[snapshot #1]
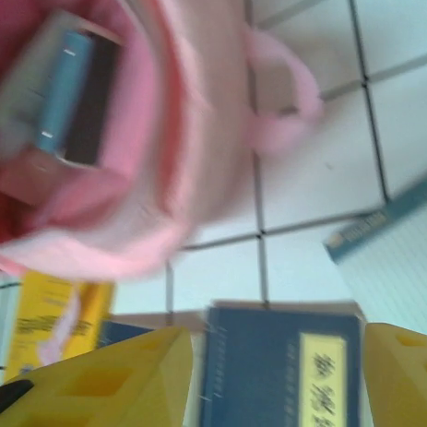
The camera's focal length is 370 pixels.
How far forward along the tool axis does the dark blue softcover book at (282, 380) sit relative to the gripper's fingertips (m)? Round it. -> ~0.10 m
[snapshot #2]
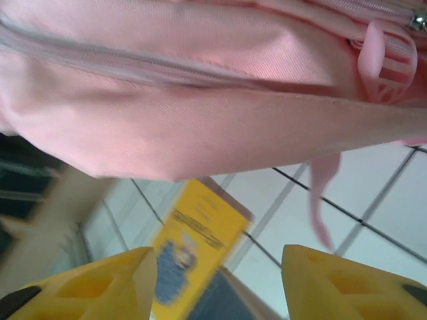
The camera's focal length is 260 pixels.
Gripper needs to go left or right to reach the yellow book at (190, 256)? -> Left
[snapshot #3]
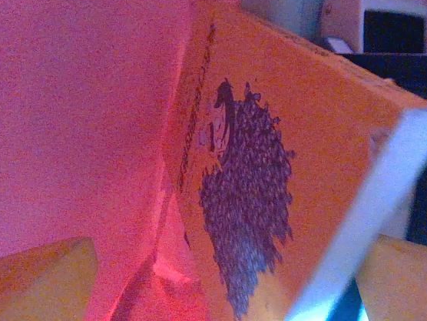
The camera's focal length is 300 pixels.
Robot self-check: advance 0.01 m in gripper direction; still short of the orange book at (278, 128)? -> Yes
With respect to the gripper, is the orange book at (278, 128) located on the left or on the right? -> Right
